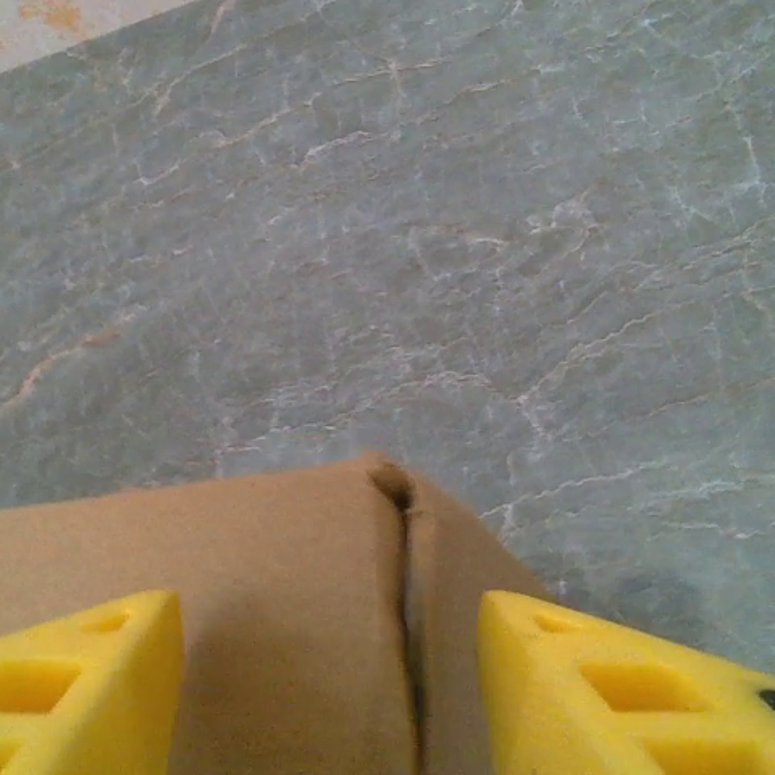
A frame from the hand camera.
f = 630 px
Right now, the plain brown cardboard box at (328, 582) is 1.0 centimeters from the gripper tips.
